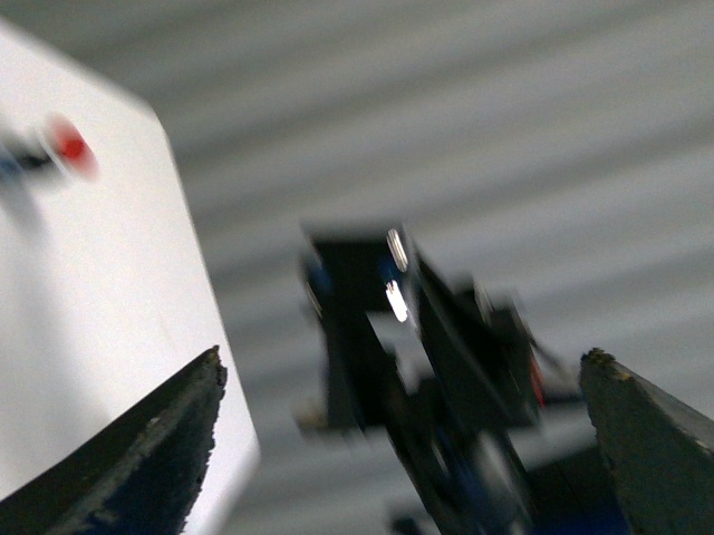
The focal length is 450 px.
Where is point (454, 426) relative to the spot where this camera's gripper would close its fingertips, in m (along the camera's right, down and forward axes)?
(0.037, 0.050, 0.106)

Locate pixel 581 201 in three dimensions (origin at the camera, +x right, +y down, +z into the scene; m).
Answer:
(0.447, -0.145, 0.880)

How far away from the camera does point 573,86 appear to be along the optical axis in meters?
0.876

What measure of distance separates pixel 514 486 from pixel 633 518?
147 millimetres

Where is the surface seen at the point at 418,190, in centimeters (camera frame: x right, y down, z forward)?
(12.7, -17.2, 91.3)

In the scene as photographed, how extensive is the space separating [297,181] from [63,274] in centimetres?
58.5

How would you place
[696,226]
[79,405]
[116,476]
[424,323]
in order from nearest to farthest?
1. [116,476]
2. [424,323]
3. [79,405]
4. [696,226]

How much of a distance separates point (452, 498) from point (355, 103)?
0.830 metres

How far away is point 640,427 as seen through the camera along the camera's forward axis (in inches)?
3.13

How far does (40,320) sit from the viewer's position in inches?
14.24

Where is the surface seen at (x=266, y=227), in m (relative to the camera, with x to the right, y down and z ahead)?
(-0.191, -0.097, 0.938)

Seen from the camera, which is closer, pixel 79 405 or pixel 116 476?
pixel 116 476

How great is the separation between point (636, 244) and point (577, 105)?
0.300 m

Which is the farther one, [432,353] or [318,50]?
[318,50]

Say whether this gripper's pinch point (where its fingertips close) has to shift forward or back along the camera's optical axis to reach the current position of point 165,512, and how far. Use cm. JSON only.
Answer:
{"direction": "back", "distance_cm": 2.6}

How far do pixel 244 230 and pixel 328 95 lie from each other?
32.7 cm

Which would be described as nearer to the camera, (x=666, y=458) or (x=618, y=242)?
(x=666, y=458)

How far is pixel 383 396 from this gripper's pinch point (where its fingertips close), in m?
0.122

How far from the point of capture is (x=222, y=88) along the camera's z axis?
0.908 meters

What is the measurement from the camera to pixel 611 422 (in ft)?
0.284

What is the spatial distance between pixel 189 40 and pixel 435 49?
1.632ft

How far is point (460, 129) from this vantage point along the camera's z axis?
0.899 meters

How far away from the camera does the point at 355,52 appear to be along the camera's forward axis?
0.888 meters

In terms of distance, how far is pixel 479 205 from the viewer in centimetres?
90.0

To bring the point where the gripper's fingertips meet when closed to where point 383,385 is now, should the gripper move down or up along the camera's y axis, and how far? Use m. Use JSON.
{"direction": "down", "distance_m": 0.033}

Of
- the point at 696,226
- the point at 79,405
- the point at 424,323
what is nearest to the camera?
the point at 424,323

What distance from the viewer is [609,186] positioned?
0.876m
